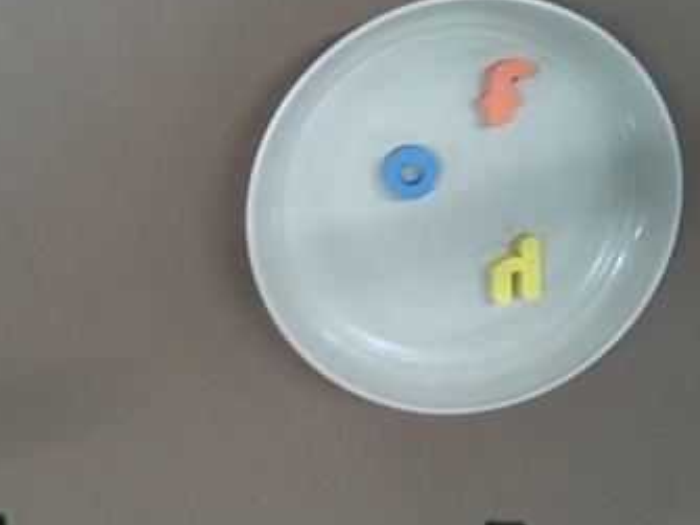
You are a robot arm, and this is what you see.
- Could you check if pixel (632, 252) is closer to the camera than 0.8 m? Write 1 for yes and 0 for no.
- 1
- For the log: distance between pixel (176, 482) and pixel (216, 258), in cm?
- ~13.1 cm
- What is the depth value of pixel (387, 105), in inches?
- It's about 14.4 in away.
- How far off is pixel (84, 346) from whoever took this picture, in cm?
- Roughly 40.1 cm from the viewpoint.
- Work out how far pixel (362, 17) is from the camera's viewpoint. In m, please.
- Around 0.357 m.
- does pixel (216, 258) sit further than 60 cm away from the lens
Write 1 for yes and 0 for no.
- 0
